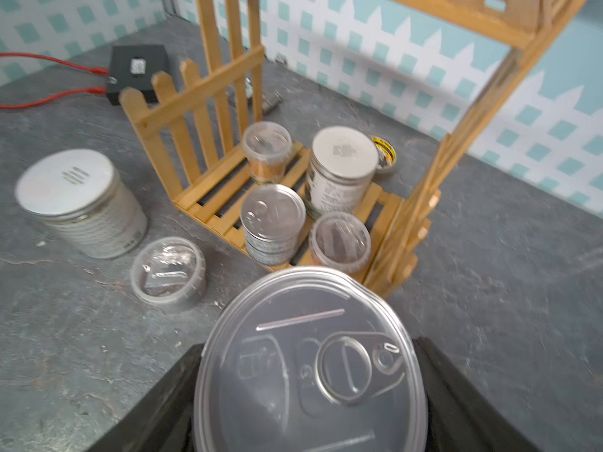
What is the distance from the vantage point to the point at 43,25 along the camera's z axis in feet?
1.71

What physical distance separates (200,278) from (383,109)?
0.55 meters

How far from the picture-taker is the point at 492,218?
44.3 cm

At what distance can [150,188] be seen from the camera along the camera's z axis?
397 mm

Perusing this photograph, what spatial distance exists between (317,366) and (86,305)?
341 millimetres

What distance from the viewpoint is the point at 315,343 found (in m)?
0.09

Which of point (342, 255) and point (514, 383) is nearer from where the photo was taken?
point (342, 255)

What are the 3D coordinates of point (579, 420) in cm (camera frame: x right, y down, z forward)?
(33.2, 21.6, 29.7)

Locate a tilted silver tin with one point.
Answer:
(309, 364)

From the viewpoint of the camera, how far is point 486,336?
0.34 meters

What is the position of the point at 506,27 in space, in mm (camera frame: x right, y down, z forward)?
(126, -114, 148)

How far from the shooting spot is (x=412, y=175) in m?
0.47

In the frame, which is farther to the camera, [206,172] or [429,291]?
[206,172]

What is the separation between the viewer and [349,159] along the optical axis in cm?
30.3

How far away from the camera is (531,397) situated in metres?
0.30

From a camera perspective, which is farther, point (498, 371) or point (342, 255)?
point (498, 371)

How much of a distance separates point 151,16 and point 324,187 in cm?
74.7

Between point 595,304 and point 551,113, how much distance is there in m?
0.31
